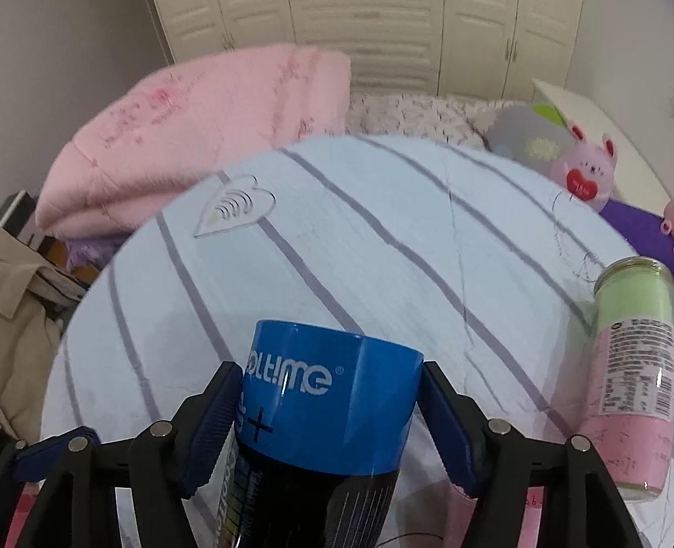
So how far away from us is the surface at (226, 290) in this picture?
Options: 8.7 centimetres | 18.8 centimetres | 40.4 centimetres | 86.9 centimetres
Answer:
18.8 centimetres
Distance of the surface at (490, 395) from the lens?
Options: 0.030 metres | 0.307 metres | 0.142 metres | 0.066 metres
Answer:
0.142 metres
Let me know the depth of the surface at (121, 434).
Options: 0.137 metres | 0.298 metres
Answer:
0.137 metres
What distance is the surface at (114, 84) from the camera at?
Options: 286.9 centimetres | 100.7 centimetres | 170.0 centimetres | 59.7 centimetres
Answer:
170.0 centimetres
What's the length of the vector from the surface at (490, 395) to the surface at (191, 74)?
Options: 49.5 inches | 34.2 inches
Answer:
49.5 inches
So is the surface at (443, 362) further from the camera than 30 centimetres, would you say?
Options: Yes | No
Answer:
No
